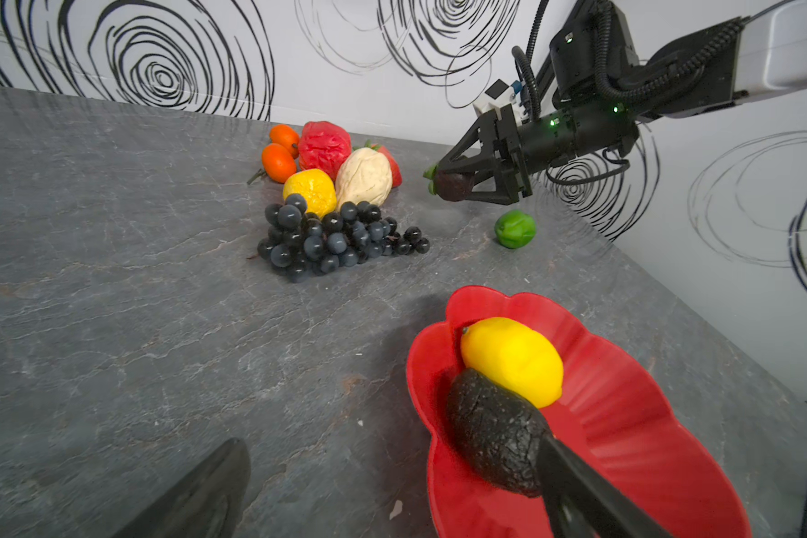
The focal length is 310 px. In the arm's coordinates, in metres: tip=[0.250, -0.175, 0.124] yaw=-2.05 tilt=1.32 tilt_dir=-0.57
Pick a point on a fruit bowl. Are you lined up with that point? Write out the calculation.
Fruit bowl: at (610, 417)
Spot straight below the gripper: (325, 532)
Error right in the picture ~ 0.244 m
Error up in the picture ~ 0.086 m
Picture right, in the arm's axes = (cos(yaw), sin(yaw)) = (cos(-2.05), sin(-2.05)) = (-0.461, -0.887)
Picture up, in the arm's axes = (-sin(yaw), cos(yaw)) = (0.887, -0.461)
Move = error right * picture right + error up * picture up = 0.244 * (-0.461, -0.887) + 0.086 * (0.887, -0.461) = (-0.036, -0.256) m
Goal = tip + move = (0.250, -0.175) + (-0.036, -0.256) = (0.214, -0.431) m
Distance to move = sqrt((-0.036)**2 + (-0.256)**2) = 0.259 m
Lined up (within 0.02 m)? 0.259 >= 0.02, so no
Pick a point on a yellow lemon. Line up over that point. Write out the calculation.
Yellow lemon: at (507, 351)
Spot straight below the gripper: (325, 532)
Error right in the picture ~ 0.113 m
Error up in the picture ~ 0.098 m
Picture right, in the arm's axes = (cos(yaw), sin(yaw)) = (cos(-2.05), sin(-2.05)) = (-0.461, -0.887)
Picture up, in the arm's axes = (-sin(yaw), cos(yaw)) = (0.887, -0.461)
Move = error right * picture right + error up * picture up = 0.113 * (-0.461, -0.887) + 0.098 * (0.887, -0.461) = (0.035, -0.145) m
Goal = tip + move = (0.250, -0.175) + (0.035, -0.145) = (0.285, -0.320) m
Distance to move = sqrt(0.035**2 + (-0.145)**2) = 0.149 m
Lined up before moving (within 0.02 m)? 0.149 >= 0.02, so no
